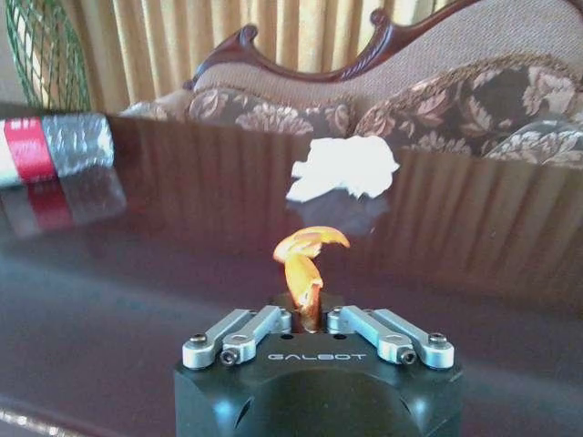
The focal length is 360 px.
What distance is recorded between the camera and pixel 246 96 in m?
1.489

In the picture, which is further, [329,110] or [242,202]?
[329,110]

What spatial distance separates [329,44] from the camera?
2001mm

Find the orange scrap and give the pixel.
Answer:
(306, 265)

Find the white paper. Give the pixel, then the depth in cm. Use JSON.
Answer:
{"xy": [345, 167], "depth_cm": 35.3}

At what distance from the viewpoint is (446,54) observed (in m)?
1.376

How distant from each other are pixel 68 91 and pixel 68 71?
0.124 meters

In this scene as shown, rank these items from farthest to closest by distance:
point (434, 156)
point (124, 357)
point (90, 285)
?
point (434, 156) > point (90, 285) > point (124, 357)

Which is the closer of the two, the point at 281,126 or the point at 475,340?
the point at 475,340

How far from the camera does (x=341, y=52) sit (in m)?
2.010

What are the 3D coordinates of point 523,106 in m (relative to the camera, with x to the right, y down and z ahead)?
(0.786, -0.386, 1.180)

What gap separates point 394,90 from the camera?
57.70 inches

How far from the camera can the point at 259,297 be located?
0.805 ft

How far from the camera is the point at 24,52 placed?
1730mm

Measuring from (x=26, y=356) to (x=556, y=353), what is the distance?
308 millimetres

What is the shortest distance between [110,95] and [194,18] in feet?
2.712

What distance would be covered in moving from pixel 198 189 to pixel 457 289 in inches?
10.11

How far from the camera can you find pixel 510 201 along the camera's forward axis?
369mm

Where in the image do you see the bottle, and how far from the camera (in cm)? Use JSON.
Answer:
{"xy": [55, 146], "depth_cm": 36.4}

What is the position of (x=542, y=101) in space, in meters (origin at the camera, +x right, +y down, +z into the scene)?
(0.837, -0.395, 1.161)
